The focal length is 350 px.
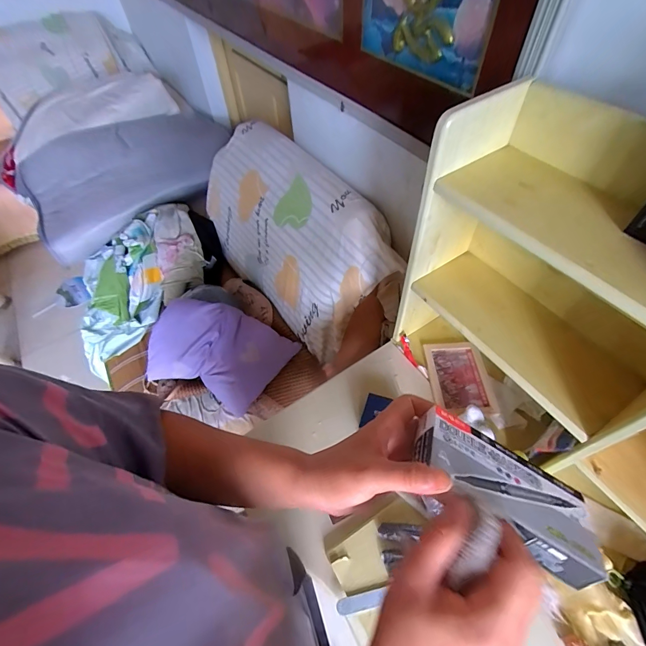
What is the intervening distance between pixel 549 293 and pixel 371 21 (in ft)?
2.058

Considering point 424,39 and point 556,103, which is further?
point 424,39

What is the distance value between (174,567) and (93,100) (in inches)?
103.15

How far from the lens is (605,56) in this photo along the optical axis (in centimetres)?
43.7

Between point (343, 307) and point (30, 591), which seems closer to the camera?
point (30, 591)

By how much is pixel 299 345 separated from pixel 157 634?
3.168 feet

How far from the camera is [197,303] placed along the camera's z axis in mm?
1122

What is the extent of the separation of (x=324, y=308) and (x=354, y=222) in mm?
259

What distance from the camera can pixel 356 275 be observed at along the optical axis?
1.011 m

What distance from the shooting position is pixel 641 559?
1.835 ft

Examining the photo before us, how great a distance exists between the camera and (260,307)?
124.5cm

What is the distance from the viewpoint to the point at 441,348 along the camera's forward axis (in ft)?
2.627

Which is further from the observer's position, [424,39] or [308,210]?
[308,210]

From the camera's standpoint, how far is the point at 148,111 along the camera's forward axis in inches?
77.73

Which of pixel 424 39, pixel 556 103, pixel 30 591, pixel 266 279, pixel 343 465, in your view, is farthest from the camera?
pixel 266 279

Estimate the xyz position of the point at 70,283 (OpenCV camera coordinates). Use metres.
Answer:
(-1.583, -0.250, 2.180)

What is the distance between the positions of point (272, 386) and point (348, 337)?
33.2 cm

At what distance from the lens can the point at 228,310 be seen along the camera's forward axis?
3.660ft

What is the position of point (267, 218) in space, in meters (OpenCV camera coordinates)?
(-0.186, -0.347, 1.156)

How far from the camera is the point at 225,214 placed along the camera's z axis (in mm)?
1368

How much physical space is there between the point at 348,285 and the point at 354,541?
2.087 feet

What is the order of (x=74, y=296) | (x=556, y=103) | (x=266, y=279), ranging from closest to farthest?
(x=556, y=103) → (x=266, y=279) → (x=74, y=296)

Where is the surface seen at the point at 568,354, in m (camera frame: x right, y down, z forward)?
(0.425, 0.054, 0.602)
